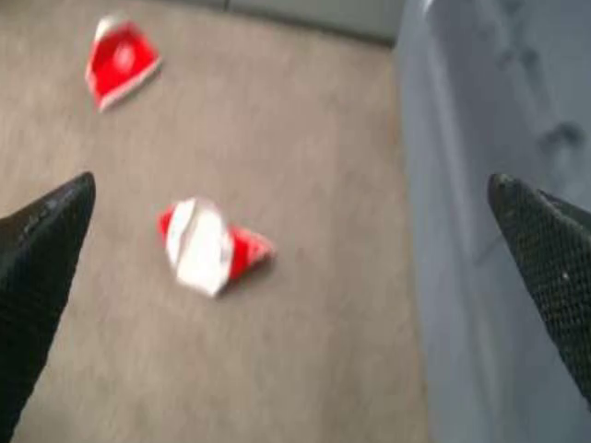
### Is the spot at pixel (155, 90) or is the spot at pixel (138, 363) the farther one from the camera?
spot at pixel (155, 90)

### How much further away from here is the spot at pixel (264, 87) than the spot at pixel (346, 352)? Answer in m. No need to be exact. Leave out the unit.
0.33

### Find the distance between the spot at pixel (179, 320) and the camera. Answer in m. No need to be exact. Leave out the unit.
0.58

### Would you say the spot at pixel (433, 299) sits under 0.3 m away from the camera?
no

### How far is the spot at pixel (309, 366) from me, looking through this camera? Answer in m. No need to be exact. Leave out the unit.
0.58

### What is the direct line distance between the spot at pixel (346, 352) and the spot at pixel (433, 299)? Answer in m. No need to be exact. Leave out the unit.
0.12

